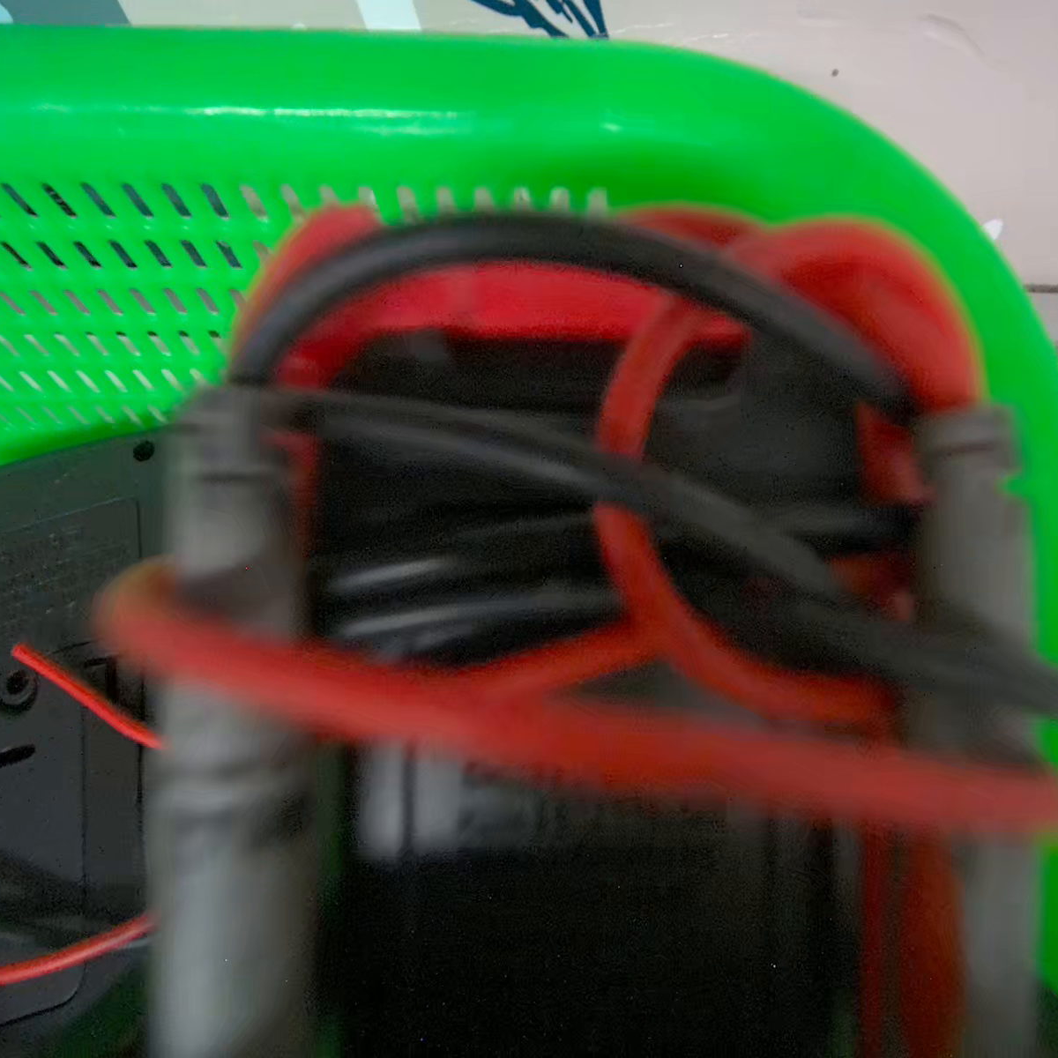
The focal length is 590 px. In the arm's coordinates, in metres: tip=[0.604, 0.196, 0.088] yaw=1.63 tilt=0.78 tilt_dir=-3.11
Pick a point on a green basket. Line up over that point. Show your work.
Green basket: pixel (9, 207)
Where the gripper would land: (573, 842)
Offset right in the picture: about -0.111 m
Offset up in the picture: about 0.106 m
Picture right, in the arm's axes = (cos(yaw), sin(yaw)) = (cos(1.63), sin(1.63)) = (-0.059, 0.998)
Picture up, in the arm's axes = (-sin(yaw), cos(yaw)) = (-0.998, -0.059)
Move = offset right * picture right + offset up * picture up = -0.111 * (-0.059, 0.998) + 0.106 * (-0.998, -0.059) = (-0.099, -0.117) m
New position = tip + move = (0.604, 0.196) + (-0.099, -0.117) = (0.505, 0.079) m
Distance to move = sqrt((-0.099)^2 + (-0.117)^2) = 0.153 m
Lined up before the move (within 0.02 m)? 0.153 >= 0.02, so no
